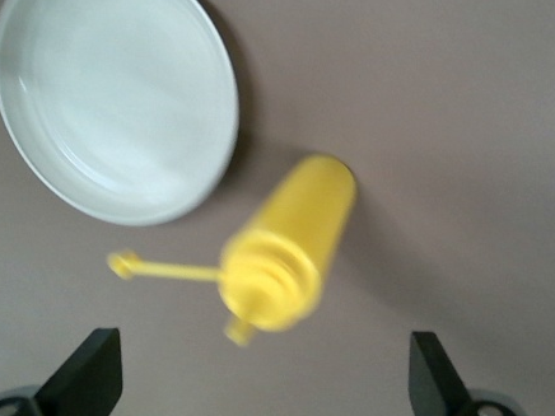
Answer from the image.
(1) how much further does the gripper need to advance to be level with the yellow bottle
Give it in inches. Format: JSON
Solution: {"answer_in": 2.4}
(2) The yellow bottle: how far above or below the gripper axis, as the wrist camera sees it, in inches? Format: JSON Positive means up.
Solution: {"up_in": 0.3}
